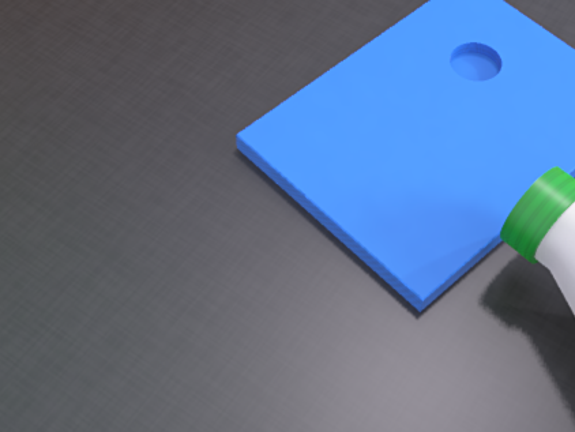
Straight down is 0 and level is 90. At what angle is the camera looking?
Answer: 34°
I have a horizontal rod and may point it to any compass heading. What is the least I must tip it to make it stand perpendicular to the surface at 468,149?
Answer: 90°
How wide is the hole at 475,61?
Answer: 2.1 centimetres
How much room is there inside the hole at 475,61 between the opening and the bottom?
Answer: 0.6 centimetres
